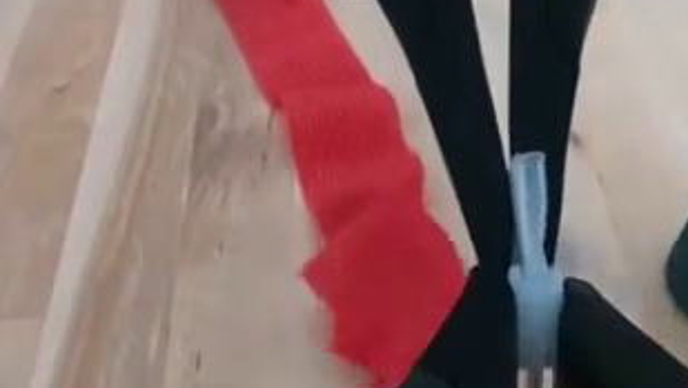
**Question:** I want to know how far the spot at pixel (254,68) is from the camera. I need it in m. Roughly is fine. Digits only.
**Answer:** 0.35

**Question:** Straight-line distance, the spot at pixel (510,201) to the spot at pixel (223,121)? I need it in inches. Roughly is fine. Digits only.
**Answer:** 10

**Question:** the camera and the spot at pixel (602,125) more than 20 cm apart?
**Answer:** Yes

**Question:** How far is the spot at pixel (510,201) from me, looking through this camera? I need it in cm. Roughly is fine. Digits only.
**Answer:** 11

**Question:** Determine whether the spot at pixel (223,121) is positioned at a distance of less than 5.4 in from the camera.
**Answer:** No

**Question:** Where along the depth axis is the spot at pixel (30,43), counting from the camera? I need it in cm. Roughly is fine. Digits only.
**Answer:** 37

